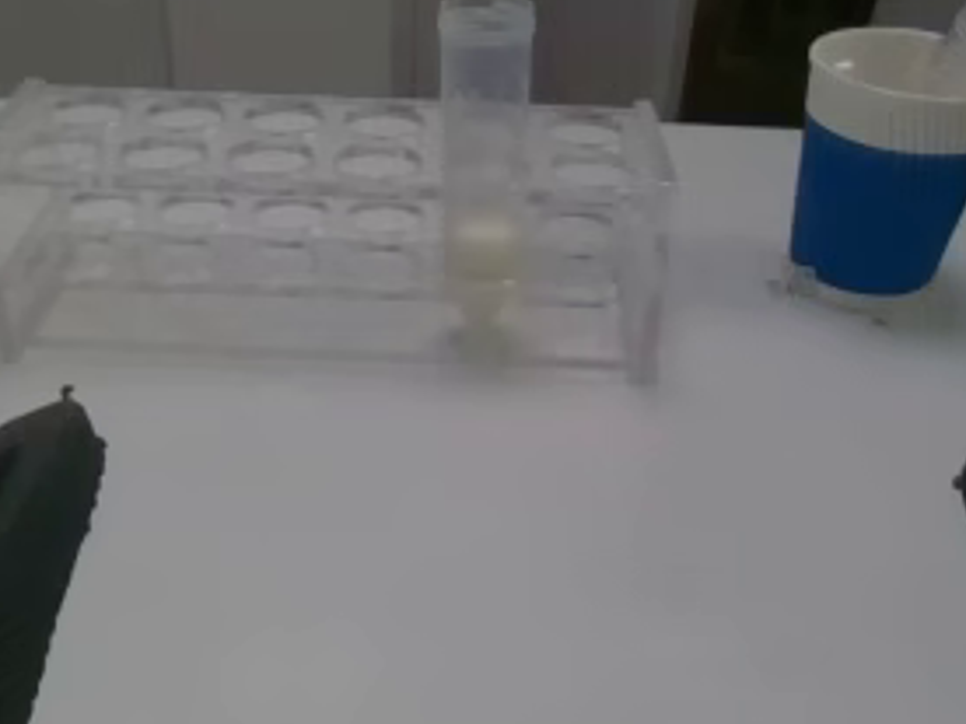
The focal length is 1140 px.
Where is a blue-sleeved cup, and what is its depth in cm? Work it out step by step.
Position in the image: (908, 120)
Edge pixels: (895, 297), (922, 32)
Apparent size = √((922 − 895)² + (297 − 32)²) = 266 px
True size ≈ 10.2 cm
Depth = focal length × true size ÷ apparent size = 1140 × 10.2 ÷ 266 = 43.7 cm
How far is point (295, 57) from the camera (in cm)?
117.7
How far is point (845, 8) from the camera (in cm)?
241.9
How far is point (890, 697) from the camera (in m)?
0.302
